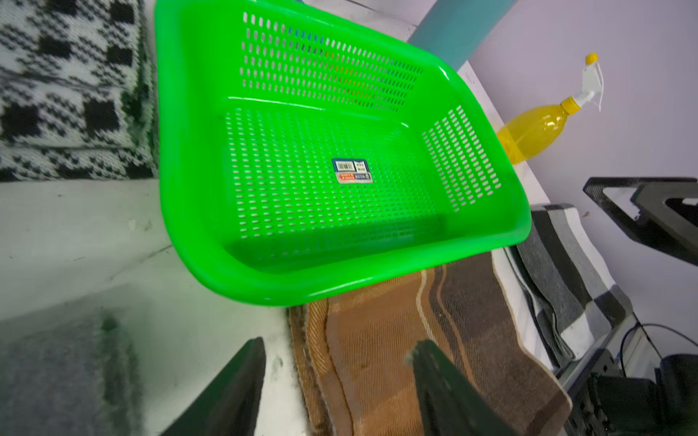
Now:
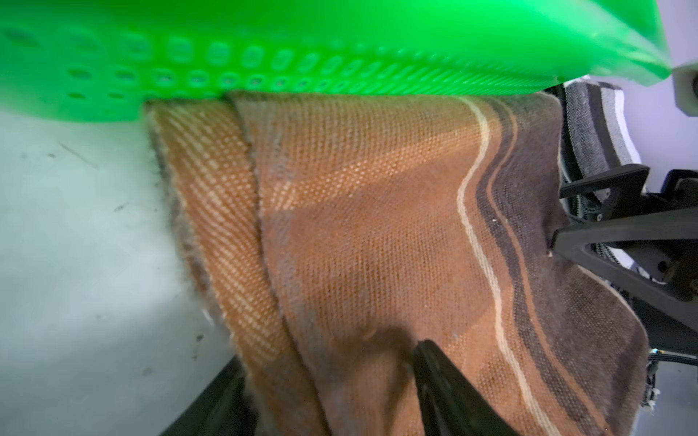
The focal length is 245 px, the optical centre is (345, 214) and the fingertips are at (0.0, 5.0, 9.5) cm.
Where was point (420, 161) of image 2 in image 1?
[388, 290]
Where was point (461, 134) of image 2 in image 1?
[409, 276]
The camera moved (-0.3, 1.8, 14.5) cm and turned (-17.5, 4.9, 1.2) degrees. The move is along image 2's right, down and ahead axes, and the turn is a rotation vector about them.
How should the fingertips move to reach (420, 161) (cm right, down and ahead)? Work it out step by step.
Match in image 1: (388, 290)
Lens distortion: small, but non-square pixels can throw off triangulation
Depth by eye ~ 9.8 cm
Right of the camera = (x - centre x) * depth / focal length = (420 - 345) * 9.8 / 245 = 3.0 cm
Down from the camera = (y - centre y) * depth / focal length = (161 - 214) * 9.8 / 245 = -2.1 cm
From the fingertips = (right, down, depth) - fingertips = (3.0, -2.1, 9.8) - (0.0, 5.0, 9.5) = (3.0, -7.1, 0.3) cm
Is that point where the fingertips would close? no
